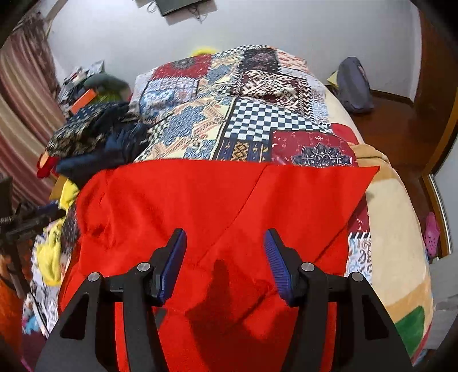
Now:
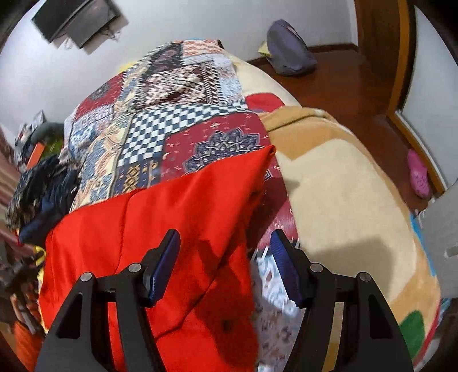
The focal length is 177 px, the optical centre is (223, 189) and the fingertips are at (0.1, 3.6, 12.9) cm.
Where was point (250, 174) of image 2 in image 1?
[365, 183]
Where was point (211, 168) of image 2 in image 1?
[337, 169]
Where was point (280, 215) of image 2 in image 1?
[362, 215]
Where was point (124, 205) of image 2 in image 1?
[259, 172]
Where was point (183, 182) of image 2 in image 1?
[316, 171]
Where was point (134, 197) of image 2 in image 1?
[268, 168]
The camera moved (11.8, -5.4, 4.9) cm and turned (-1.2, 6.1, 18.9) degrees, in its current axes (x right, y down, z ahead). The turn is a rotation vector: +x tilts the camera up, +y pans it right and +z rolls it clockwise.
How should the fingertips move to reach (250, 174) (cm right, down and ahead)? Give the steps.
Match in image 1: (365, 183)
Lens distortion: too large to triangulate
Estimated depth ≈ 13.4 cm
Right of the camera = (x - centre x) × depth / focal length = (250 - 223) × 13.4 / 177 = 2.0 cm
Down from the camera = (y - centre y) × depth / focal length = (174 - 189) × 13.4 / 177 = -1.1 cm
From the fingertips = (right, down, depth) - fingertips = (2.0, -1.1, 13.4) - (0.1, 3.6, 12.9) = (1.9, -4.7, 0.5) cm
Between the fingers? no
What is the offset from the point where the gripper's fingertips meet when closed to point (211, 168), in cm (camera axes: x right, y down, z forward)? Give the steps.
Match in image 1: (337, 169)
Lens distortion: too large to triangulate
Estimated depth ≈ 15.3 cm
Right of the camera = (x - centre x) × depth / focal length = (211 - 223) × 15.3 / 177 = -1.0 cm
Down from the camera = (y - centre y) × depth / focal length = (168 - 189) × 15.3 / 177 = -1.8 cm
From the fingertips = (right, down, depth) - fingertips = (-1.0, -1.8, 15.3) - (0.1, 3.6, 12.9) = (-1.1, -5.4, 2.4) cm
Between the fingers? no
